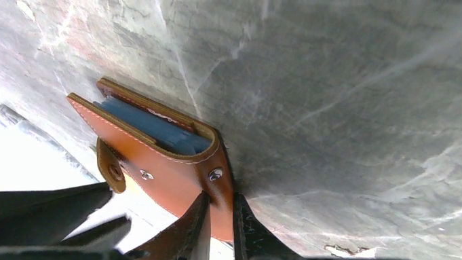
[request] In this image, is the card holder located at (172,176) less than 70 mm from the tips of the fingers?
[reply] yes
